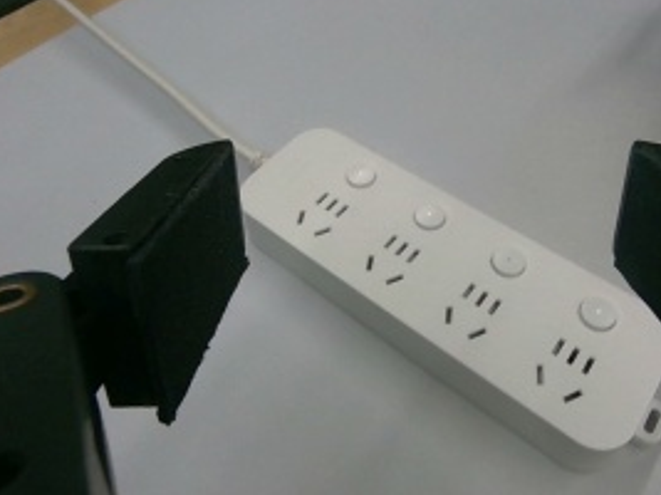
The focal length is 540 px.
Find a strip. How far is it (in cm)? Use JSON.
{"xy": [451, 283], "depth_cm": 23.3}
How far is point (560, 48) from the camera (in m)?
0.38
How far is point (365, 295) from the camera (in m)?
0.23
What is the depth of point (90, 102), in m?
0.36
